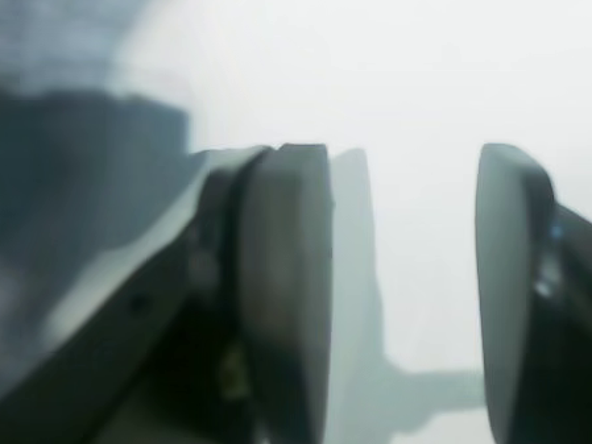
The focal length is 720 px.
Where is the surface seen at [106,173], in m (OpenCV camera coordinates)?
(-0.036, -0.010, 0.155)

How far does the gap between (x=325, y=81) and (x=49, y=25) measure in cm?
5.1

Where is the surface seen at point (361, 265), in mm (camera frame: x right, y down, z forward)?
(16, 10, 166)

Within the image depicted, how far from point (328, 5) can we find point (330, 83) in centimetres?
1.5

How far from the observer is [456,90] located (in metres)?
0.15

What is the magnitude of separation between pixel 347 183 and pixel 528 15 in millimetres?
53

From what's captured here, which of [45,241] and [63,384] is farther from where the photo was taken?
[45,241]

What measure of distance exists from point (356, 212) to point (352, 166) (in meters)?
0.01

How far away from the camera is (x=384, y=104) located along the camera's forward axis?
0.15m

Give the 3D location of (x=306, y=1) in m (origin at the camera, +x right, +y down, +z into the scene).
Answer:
(0.003, -0.042, 0.143)

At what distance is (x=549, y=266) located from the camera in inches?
3.14

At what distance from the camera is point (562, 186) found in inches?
6.49

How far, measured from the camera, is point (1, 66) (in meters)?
0.15

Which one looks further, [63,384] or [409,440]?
[409,440]

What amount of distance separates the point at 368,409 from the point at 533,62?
95 millimetres

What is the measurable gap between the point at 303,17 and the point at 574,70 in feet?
0.20

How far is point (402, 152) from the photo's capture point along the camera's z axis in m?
0.16

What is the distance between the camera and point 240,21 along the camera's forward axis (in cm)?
14.4

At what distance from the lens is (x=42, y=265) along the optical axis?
6.39 inches

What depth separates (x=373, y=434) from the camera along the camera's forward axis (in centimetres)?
18.7
